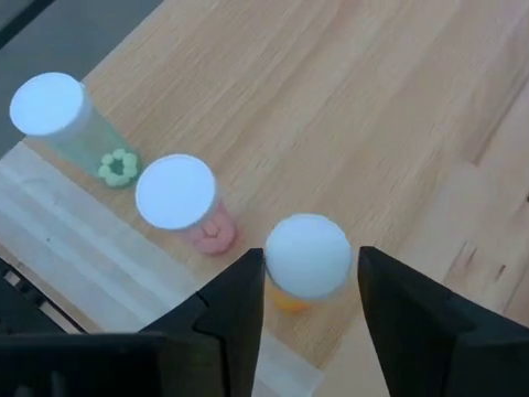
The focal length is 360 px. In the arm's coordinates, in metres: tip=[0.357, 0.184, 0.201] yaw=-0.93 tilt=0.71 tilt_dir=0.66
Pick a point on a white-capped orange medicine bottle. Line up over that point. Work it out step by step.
White-capped orange medicine bottle: at (305, 261)
Spot straight below the gripper: (311, 263)
Error right in the image ≈ -0.003 m
Error up in the image ≈ -0.002 m
Image right, in the arm's axes = (cos(yaw), sin(yaw)) = (cos(-0.93), sin(-0.93)) = (0.598, -0.802)
Image up, in the arm's axes = (-sin(yaw), cos(yaw)) = (0.802, 0.598)
Move = error right * image right + error up * image up = -0.003 * (0.598, -0.802) + (-0.002) * (0.802, 0.598) = (-0.003, 0.001) m
Goal = tip + move = (0.357, 0.184) + (-0.003, 0.001) = (0.354, 0.185) m
Distance to move = sqrt((-0.003)^2 + 0.001^2) = 0.003 m
Already lined up (within 0.02 m)? 0.003 < 0.02, so yes
